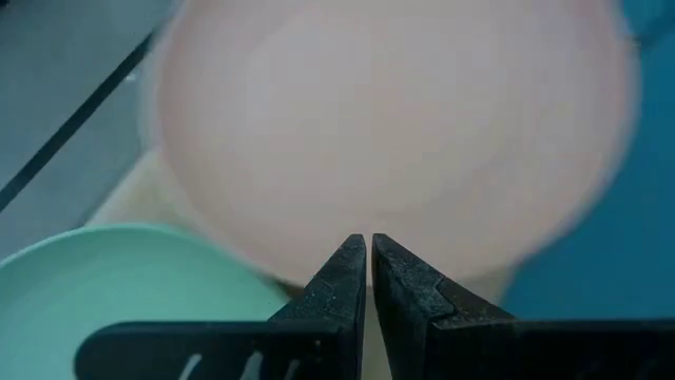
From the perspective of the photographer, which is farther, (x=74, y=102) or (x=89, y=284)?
(x=74, y=102)

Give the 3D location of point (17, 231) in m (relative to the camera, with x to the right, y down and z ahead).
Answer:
(-1.136, 0.134, 1.189)

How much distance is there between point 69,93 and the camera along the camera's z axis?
1.339 m

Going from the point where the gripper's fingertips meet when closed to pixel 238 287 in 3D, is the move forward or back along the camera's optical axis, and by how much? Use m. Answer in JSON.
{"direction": "forward", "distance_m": 0.038}

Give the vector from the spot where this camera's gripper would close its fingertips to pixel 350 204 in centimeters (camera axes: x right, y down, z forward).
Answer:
(-0.5, -1.4, 6.1)

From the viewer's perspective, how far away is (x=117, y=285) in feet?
0.494

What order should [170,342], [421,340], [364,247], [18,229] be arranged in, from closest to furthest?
[170,342], [421,340], [364,247], [18,229]

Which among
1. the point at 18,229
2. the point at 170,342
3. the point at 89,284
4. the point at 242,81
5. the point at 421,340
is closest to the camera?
the point at 170,342

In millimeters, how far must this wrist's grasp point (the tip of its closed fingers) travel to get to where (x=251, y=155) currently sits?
89

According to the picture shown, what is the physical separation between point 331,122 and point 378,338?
0.106m

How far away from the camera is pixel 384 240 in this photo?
98mm

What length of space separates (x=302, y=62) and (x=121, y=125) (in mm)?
1358

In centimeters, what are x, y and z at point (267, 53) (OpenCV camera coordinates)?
(-3.9, -7.5, 18.1)

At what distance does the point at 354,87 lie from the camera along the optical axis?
183mm

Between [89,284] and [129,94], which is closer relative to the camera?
[89,284]

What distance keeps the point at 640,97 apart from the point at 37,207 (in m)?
1.618

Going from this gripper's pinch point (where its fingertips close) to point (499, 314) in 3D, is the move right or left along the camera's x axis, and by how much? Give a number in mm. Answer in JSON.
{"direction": "right", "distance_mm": 18}

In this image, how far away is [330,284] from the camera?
0.231 ft

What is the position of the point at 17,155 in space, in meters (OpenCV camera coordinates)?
(-1.225, -0.143, 1.282)

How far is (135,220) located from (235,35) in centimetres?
10.8

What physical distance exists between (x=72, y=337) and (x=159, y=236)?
61 mm

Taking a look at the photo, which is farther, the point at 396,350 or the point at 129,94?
the point at 129,94

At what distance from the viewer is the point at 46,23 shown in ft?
4.801

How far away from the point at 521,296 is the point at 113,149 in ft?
4.673

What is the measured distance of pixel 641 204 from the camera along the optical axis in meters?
0.190

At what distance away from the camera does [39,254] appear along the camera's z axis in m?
0.138

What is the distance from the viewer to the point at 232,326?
0.036 m
